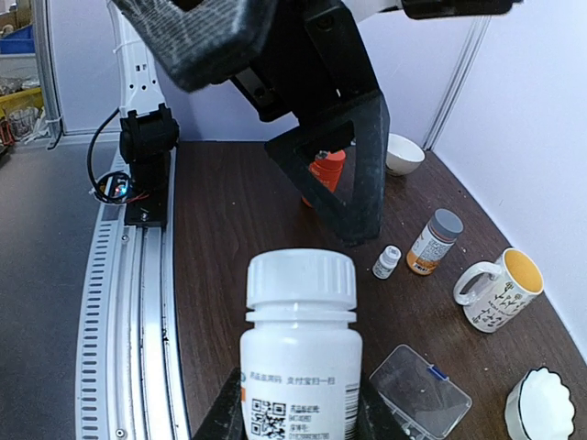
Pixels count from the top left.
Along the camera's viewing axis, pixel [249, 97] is 15.0 cm out.
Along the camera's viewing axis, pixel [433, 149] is 89.6 cm out.
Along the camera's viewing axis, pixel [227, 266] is 42.7 cm out.
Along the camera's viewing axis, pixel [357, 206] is 12.2 cm out.
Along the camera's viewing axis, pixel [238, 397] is 7.3 cm out.
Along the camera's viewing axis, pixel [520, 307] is 36.5 cm out.
